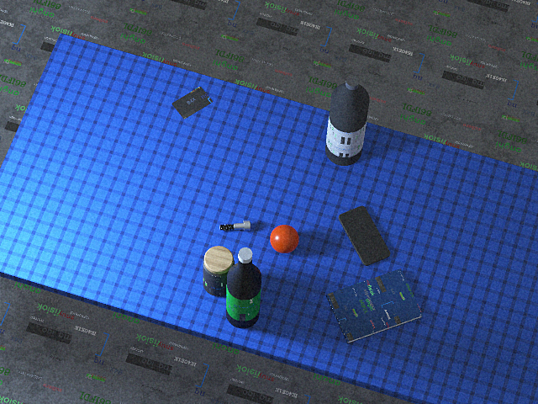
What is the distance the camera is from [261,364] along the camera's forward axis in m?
5.211

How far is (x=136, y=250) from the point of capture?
176.70 inches

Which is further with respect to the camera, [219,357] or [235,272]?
[219,357]

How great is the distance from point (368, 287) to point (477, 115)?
1.291m

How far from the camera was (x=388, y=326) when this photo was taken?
173.37 inches

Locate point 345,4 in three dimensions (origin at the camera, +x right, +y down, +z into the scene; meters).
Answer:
(0.228, -0.585, 5.770)

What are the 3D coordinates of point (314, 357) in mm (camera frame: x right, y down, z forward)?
(103, 349, 4375)

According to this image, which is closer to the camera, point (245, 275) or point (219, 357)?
point (245, 275)

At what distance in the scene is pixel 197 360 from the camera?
17.093ft

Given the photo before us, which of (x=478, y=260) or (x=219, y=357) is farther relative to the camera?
(x=219, y=357)

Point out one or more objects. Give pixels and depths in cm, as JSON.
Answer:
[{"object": "jar", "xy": [217, 270], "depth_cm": 432.7}, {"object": "book", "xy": [374, 305], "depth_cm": 442.7}]

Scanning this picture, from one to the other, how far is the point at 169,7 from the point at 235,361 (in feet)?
3.787

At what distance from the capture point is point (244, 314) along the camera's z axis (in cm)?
433.6

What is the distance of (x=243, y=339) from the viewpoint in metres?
4.390

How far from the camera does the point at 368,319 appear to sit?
4.411 m

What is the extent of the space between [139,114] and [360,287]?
69.2 centimetres

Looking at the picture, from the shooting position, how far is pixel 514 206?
15.009ft

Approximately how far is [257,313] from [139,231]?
0.358 m
